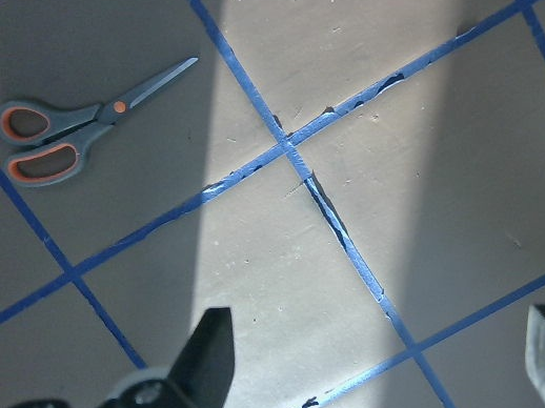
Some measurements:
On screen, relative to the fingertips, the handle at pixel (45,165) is higher.
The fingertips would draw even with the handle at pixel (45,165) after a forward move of 27.6 cm.
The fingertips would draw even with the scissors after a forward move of 27.4 cm.
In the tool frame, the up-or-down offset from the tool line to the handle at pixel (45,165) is 0.5 cm up.
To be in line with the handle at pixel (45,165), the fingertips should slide 28.3 cm to the left.
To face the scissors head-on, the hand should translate 26.4 cm to the left and 3.2 cm up.
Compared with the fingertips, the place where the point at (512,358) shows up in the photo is lower.
